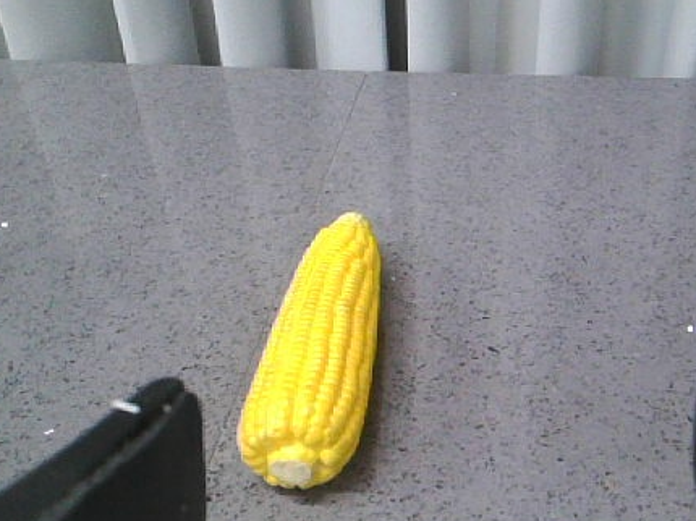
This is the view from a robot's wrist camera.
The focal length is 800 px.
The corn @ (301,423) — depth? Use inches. 12.6 inches, roughly.
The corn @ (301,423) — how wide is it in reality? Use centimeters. Around 4.8 centimeters across.
